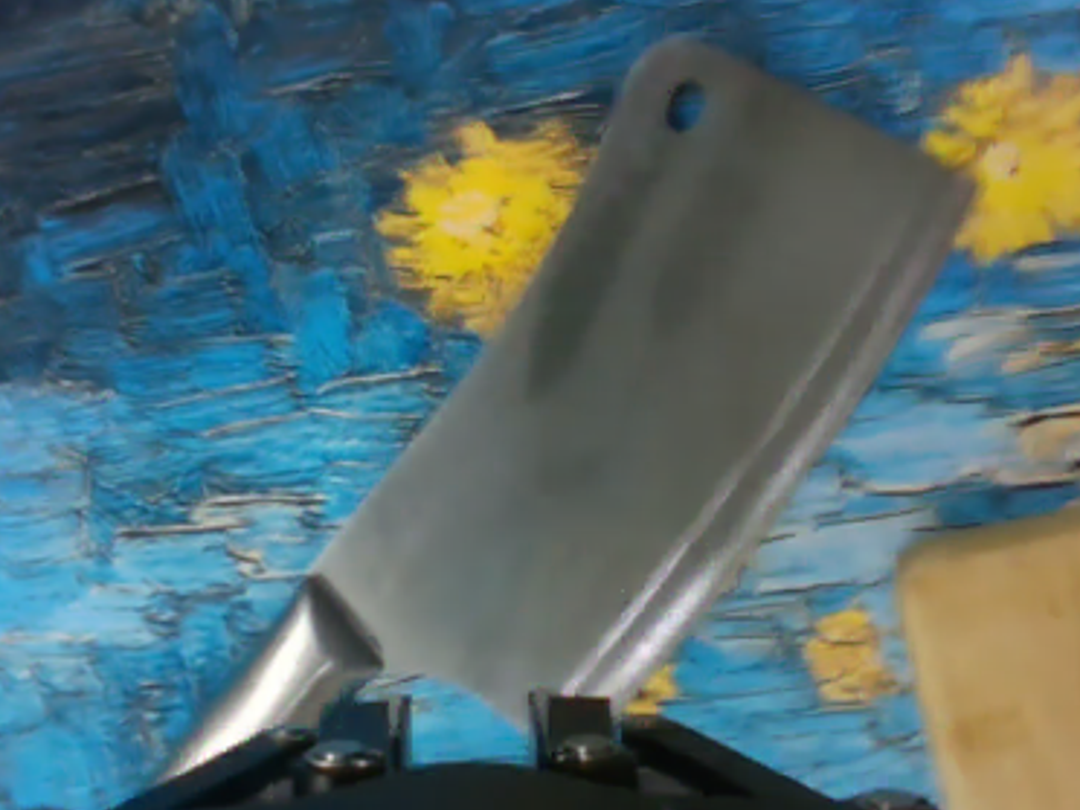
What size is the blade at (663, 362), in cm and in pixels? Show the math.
True span ≈ 16.4 cm
Opposite edges: (458, 684), (827, 107)
Span in the image = √((827 − 458)² + (684 − 107)²) = 685 px
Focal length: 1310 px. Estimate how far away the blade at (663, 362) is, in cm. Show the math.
Distance = focal length × true span ÷ span in the image = 1310 × 16.4 ÷ 685 = 31.4 cm
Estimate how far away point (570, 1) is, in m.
0.31
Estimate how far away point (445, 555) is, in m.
0.32
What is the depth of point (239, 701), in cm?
31.5
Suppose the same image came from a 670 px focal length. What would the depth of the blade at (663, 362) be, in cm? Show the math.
Distance = focal length × true span ÷ span in the image = 670 × 16.4 ÷ 685 = 16.0 cm
